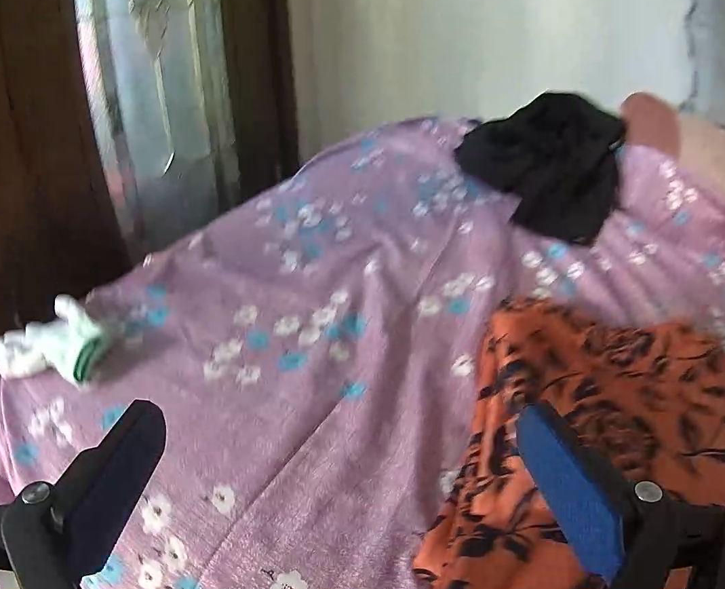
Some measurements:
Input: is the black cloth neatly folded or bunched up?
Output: the black cloth is bunched up.
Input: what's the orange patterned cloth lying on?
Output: it's lying on a purple sheet with white and blue flowers.
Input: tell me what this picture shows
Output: a gripper is over a bed with a flowery purple sheet, with an orange cloth with dark flowers, a black cloth and a small white and green cloth item on it.
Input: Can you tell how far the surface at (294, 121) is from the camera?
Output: Looks like 43.6in.
